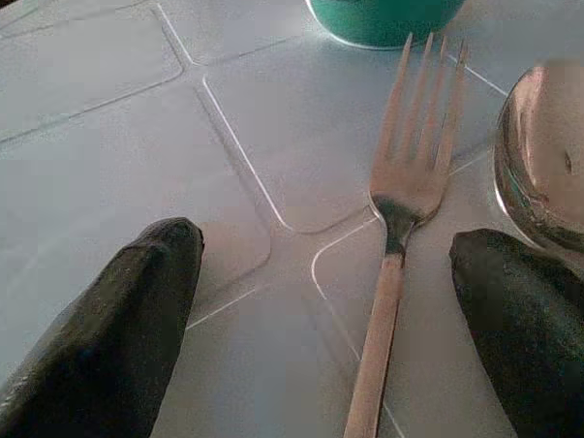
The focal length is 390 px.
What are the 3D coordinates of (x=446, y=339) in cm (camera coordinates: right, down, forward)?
(3.7, 2.8, 9.3)

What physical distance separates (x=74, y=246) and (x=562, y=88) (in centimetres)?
15.6

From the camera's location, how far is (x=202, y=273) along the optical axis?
0.336 ft

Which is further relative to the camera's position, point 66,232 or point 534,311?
point 66,232

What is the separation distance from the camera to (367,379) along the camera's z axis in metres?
0.085

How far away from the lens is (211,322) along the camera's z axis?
9.8 cm

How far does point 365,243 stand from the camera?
0.110m

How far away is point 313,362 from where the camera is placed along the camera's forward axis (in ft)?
0.298

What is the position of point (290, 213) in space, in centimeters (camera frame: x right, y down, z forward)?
(-0.1, -0.2, 11.6)

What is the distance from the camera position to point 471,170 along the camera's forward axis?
126mm

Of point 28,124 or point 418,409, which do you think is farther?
point 28,124

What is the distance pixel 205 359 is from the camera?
9.2 centimetres

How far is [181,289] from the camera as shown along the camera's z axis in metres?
0.083

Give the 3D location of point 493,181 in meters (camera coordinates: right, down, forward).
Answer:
(0.063, -0.012, 0.123)

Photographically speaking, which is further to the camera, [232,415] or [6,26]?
[6,26]

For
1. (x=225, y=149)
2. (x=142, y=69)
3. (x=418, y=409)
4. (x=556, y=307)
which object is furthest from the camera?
(x=142, y=69)

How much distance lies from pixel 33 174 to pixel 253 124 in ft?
0.245

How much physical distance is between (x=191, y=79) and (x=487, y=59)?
0.121 m

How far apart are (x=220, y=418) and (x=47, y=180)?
0.093 meters

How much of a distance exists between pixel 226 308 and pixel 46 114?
0.346ft

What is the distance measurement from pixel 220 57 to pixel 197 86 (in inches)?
0.89

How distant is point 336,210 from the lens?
11.5 cm

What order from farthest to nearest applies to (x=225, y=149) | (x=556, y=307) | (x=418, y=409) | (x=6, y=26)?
(x=6, y=26)
(x=225, y=149)
(x=418, y=409)
(x=556, y=307)
